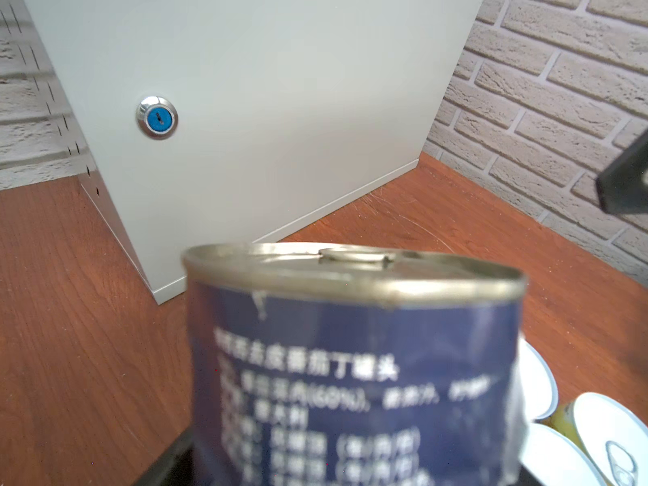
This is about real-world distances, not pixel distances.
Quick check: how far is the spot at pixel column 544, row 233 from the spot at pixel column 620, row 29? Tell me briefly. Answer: I'd say 0.305 metres.
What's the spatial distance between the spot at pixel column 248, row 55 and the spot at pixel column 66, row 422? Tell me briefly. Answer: Roughly 0.299 metres in a straight line.
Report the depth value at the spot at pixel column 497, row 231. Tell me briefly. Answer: About 0.484 metres.
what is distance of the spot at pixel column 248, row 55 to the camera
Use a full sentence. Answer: The camera is 0.217 metres from the spot at pixel column 248, row 55.
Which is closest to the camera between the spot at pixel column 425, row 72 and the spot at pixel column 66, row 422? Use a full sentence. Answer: The spot at pixel column 66, row 422 is closer to the camera.
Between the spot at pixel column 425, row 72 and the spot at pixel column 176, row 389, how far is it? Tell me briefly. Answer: Somewhere around 0.487 metres.
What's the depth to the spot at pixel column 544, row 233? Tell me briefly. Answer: Close to 0.506 metres.
